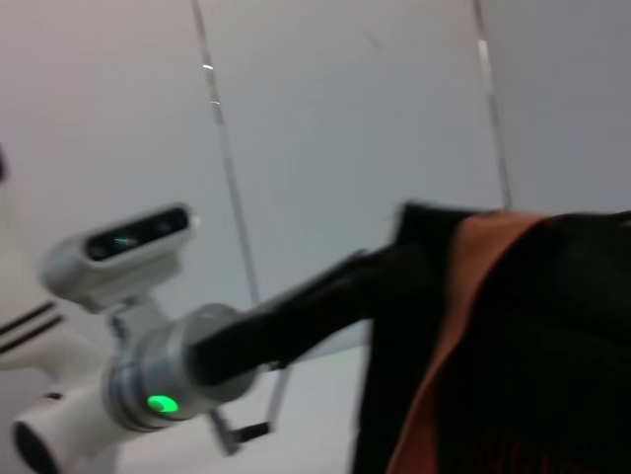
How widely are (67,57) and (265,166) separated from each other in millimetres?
277

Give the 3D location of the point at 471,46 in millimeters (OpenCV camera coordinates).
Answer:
(210, -269, 844)

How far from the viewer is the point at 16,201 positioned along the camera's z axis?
2.484 ft

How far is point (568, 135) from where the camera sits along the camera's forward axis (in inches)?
33.70

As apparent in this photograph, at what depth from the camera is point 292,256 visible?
831mm

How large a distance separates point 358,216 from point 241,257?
0.174 m

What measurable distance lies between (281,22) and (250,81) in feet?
0.285

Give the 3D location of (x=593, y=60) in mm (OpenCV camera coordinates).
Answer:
(377, -247, 840)

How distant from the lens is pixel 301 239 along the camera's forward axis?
83.1 centimetres

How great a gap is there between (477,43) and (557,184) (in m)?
0.230

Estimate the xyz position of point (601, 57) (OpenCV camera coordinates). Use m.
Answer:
(0.390, -0.252, 0.840)

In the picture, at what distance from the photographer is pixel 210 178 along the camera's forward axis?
796 millimetres

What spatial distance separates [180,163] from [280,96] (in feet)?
0.524

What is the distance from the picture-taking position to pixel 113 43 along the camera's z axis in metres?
0.757

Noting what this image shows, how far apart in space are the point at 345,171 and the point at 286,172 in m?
0.083

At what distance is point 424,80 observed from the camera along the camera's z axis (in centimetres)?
83.9

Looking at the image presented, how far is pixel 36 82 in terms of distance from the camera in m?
0.743

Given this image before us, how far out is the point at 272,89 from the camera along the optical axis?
800 mm
